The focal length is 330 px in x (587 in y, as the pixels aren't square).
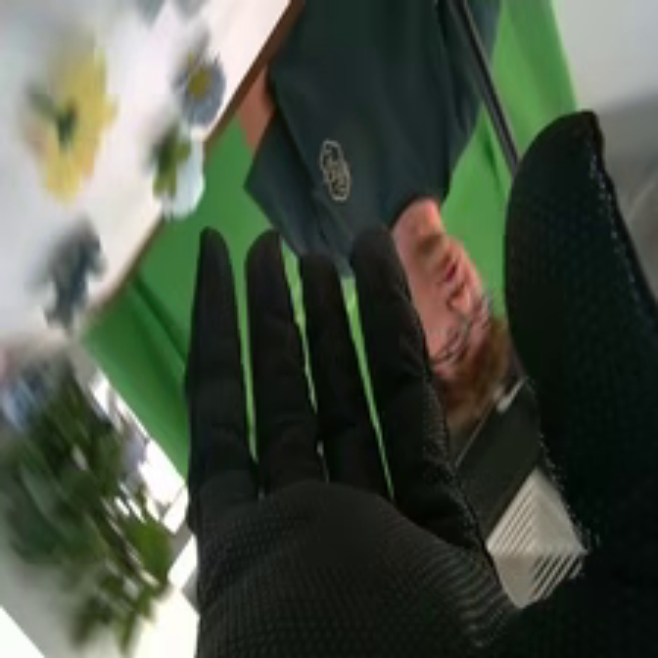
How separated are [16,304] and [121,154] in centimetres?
8.5

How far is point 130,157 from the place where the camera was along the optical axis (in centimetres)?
24.0

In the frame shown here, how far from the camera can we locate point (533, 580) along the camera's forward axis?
178.9 centimetres

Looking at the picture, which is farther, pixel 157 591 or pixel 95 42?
pixel 157 591

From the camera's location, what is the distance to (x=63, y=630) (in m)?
2.226

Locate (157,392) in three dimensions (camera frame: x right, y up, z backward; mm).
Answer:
(-705, -148, -1331)

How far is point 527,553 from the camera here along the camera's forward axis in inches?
73.25

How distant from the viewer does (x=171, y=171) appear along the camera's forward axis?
269 mm

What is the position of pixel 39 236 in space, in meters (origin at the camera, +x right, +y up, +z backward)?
(-0.173, 0.030, -0.195)

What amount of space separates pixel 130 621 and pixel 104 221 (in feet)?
9.291

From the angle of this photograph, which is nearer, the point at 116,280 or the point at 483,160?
the point at 116,280

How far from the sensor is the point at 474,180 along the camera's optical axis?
1460mm

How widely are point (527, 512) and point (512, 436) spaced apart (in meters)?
0.674

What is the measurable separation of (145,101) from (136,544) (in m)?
3.027

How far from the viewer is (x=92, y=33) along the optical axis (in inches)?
5.80

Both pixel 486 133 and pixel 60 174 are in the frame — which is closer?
pixel 60 174

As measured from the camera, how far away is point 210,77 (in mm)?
241
